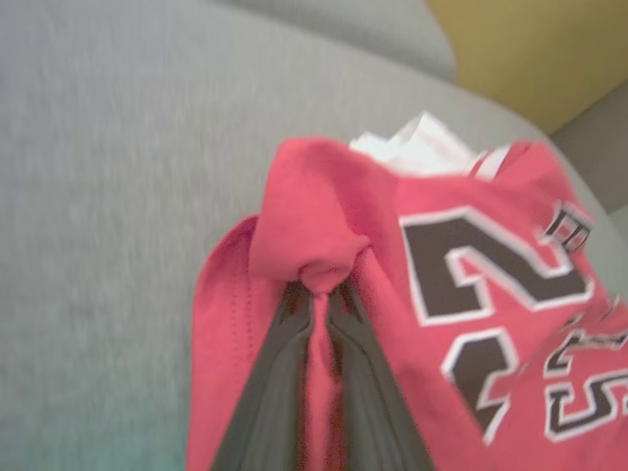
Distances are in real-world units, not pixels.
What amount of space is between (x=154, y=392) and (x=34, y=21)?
6.27 inches

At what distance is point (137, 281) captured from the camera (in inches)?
4.04

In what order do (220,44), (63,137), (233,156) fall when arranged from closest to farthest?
(63,137) < (233,156) < (220,44)

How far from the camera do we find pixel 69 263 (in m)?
0.096

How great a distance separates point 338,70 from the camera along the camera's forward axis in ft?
0.806

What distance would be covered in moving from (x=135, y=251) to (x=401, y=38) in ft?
1.797

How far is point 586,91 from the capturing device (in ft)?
2.197

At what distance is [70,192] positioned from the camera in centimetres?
10.5

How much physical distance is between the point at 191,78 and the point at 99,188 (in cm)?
8.0

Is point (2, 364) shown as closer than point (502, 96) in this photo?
Yes

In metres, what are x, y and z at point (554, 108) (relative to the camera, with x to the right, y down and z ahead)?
(0.538, -0.286, 0.701)

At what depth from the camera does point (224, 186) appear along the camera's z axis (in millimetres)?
137

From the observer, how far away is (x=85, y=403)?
0.269 feet

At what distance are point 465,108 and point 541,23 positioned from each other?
333mm

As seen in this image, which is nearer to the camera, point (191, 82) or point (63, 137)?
point (63, 137)

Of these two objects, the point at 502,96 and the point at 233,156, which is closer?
the point at 233,156

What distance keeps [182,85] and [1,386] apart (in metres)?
0.135

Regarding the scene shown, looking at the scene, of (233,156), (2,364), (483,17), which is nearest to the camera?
(2,364)

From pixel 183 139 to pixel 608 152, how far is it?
88.0 centimetres

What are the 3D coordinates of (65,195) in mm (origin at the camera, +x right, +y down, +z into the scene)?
(-81, -13, 104)

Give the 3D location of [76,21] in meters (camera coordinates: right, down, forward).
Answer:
(-0.107, -0.097, 0.144)

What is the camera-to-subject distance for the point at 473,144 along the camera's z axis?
12.60 inches

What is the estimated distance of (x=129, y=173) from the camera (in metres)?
0.118
